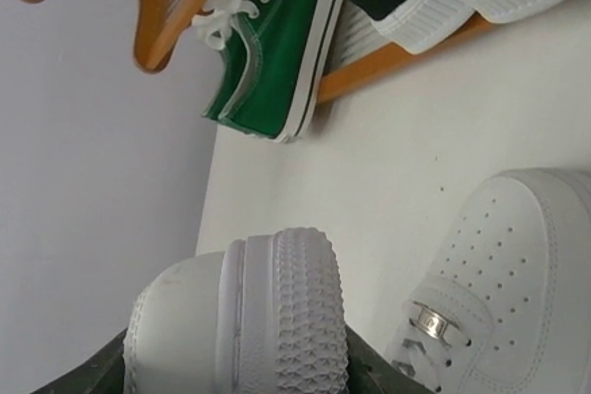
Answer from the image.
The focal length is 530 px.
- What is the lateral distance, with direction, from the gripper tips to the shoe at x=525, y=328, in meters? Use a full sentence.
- Relative to the jaws, the side-to-side position of the shoe at x=525, y=328 is 0.12 meters to the right.
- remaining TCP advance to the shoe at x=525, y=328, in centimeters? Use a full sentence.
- The along-axis distance from the fingertips to the shoe at x=525, y=328 works out to 4 centimeters.
